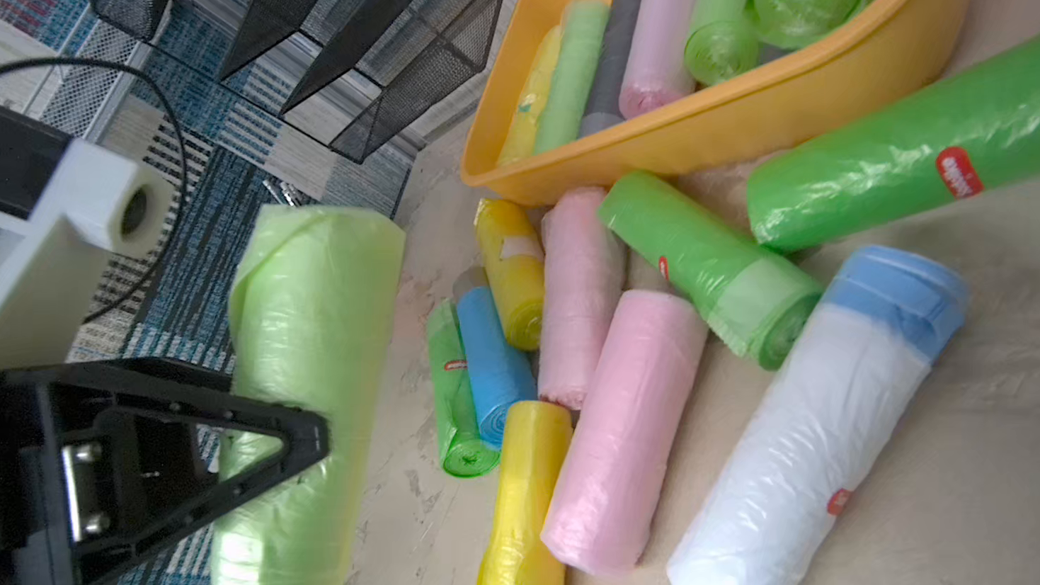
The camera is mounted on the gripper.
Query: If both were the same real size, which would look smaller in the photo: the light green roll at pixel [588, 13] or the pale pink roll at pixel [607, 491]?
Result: The light green roll.
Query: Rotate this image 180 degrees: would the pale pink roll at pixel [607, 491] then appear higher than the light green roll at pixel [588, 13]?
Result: Yes.
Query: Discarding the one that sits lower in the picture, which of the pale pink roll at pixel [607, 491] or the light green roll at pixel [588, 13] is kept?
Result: The light green roll.
